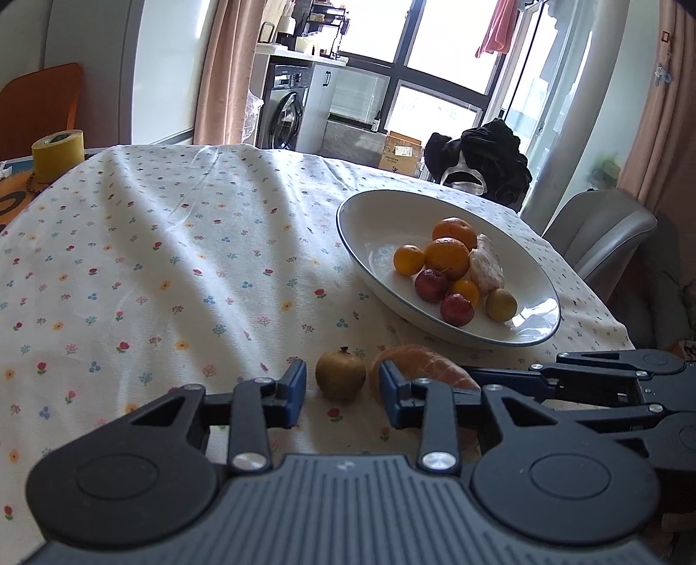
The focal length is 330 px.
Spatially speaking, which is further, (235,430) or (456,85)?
(456,85)

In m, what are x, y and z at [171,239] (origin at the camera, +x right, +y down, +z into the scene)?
(-0.129, -0.038, 0.216)

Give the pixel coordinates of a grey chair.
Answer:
(605, 235)

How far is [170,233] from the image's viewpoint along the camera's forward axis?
22.2 centimetres

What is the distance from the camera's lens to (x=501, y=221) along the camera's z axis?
1.513ft

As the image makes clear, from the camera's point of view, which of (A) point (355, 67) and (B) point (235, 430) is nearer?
(B) point (235, 430)

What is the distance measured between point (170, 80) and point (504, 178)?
1.208 meters

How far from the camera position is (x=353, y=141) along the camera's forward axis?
2.657 metres

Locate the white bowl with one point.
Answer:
(348, 226)

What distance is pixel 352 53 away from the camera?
2.229 meters

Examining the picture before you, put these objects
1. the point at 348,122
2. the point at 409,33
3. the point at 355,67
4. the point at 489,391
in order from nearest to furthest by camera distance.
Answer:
the point at 489,391
the point at 409,33
the point at 355,67
the point at 348,122

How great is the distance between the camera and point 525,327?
0.757ft

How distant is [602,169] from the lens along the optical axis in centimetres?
97.1

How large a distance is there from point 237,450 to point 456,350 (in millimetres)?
185

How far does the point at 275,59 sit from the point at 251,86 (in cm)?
19.2

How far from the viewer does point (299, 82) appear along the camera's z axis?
5.277ft

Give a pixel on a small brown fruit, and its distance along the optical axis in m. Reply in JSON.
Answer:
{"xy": [340, 379], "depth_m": 0.155}

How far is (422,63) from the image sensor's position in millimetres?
2156

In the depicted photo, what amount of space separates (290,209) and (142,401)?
21.5 centimetres

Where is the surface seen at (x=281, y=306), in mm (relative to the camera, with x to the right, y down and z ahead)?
(-41, 11, 210)
